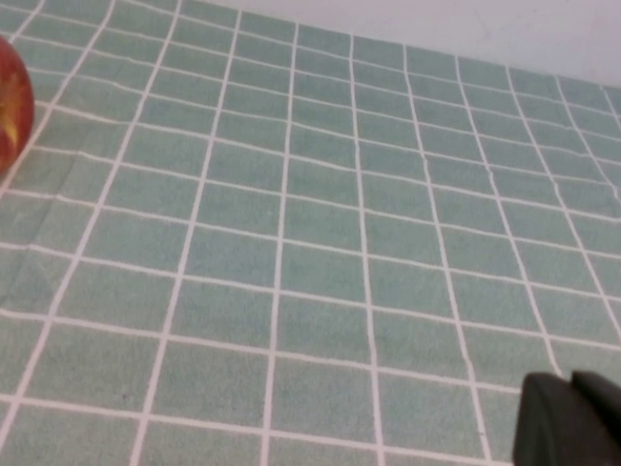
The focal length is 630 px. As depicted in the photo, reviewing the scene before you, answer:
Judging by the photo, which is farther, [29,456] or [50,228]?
[50,228]

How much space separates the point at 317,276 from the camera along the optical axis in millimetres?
348

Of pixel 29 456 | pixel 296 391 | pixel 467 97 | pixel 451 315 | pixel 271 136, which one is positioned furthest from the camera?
pixel 467 97

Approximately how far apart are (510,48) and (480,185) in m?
0.205

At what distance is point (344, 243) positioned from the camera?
1.219 feet

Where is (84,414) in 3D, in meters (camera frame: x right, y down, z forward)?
(-0.094, 0.076, 0.265)

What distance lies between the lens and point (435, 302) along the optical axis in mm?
356

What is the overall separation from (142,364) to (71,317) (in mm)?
41

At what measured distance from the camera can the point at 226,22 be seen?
20.90 inches

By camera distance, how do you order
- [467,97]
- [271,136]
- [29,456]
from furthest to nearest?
1. [467,97]
2. [271,136]
3. [29,456]

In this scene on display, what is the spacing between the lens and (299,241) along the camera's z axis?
364mm

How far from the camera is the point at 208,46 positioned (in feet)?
1.624

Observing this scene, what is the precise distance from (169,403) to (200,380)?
1.7 cm

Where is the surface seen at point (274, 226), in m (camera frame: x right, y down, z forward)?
(-0.021, -0.004, 0.368)

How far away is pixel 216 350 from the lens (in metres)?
0.300

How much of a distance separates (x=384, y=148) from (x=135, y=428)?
26.7 centimetres

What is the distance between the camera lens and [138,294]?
0.312 m

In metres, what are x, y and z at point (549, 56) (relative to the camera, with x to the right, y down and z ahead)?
(0.221, -0.164, 0.597)

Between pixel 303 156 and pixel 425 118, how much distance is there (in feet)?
0.413

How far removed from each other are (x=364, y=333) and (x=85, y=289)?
5.51 inches

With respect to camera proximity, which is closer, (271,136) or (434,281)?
(434,281)

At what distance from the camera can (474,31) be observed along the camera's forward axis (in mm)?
573
